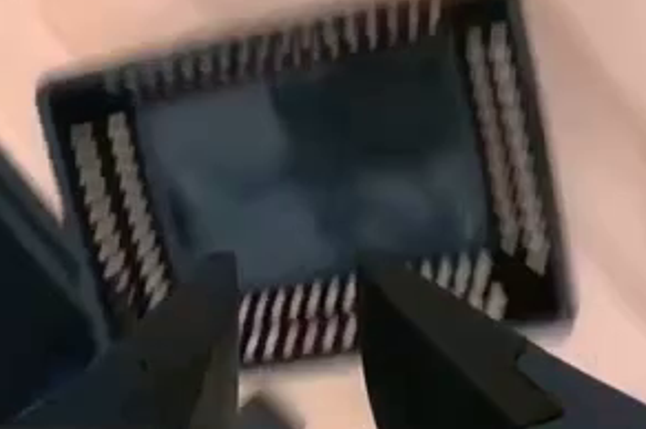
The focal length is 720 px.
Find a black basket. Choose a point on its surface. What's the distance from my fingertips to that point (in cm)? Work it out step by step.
Where the fingertips would meet: pixel (307, 277), depth ≈ 10.9 cm
Black basket: pixel (299, 147), depth ≈ 27.6 cm
Forward = object depth - fingertip depth = 27.6 - 10.9 = 16.7 cm
Right of the fingertips ≈ 1.3 cm
Down from the fingertips ≈ -2.2 cm
Distance = sqrt(forward^2 + right^2 + down^2) = sqrt(16.7^2 + 1.3^2 + (-2.2)^2) = 16.9 cm
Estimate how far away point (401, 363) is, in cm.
8.5
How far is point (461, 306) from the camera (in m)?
0.09
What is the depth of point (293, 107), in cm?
27.4
